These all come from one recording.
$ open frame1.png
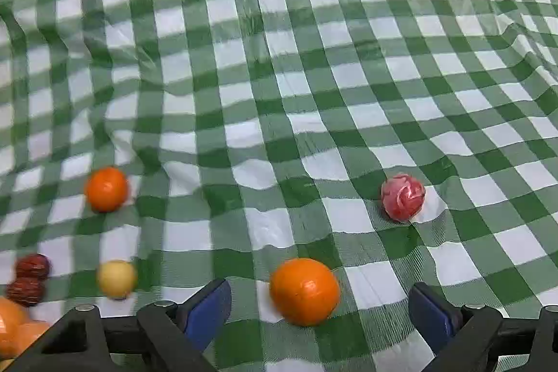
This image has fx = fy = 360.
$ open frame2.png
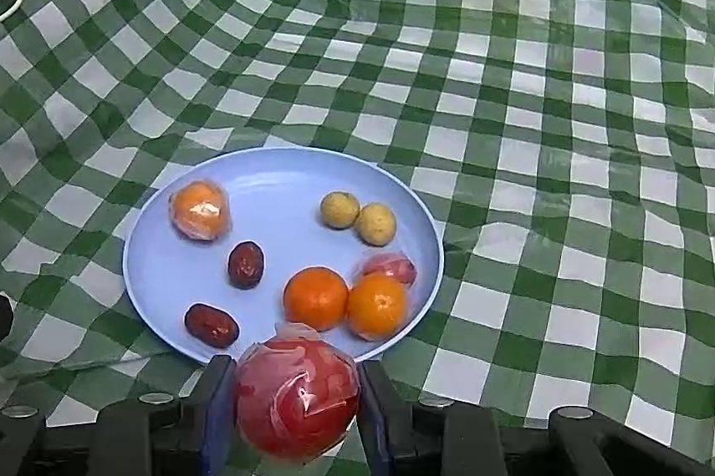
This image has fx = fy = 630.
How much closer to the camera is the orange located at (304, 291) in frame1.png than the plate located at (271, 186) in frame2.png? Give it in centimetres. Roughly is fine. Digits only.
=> 28
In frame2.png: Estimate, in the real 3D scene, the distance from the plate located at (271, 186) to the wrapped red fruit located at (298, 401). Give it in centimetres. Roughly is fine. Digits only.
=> 33
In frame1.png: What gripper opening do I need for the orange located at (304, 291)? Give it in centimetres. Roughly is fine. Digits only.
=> 3
